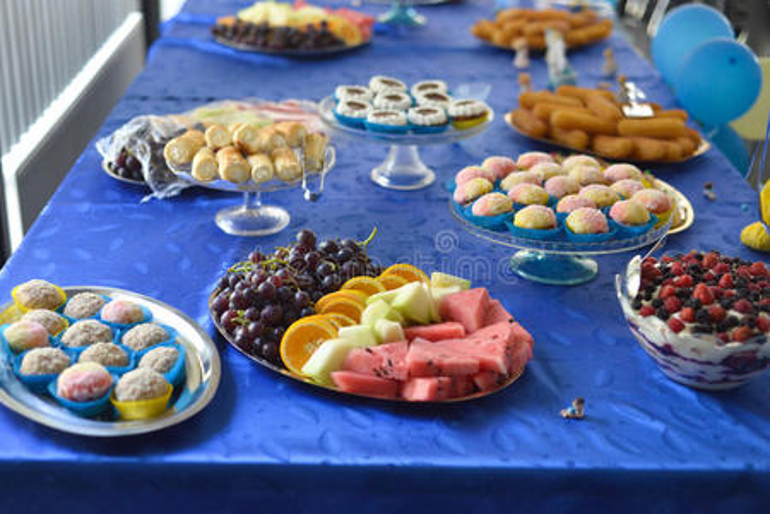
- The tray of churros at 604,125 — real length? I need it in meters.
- 0.347 m
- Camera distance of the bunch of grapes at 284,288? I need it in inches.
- 59.8 in
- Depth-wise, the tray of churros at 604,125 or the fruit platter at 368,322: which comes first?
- the fruit platter
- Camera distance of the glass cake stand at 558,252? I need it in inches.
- 63.7 in
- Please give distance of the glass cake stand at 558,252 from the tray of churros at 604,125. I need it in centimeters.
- 57.0 cm
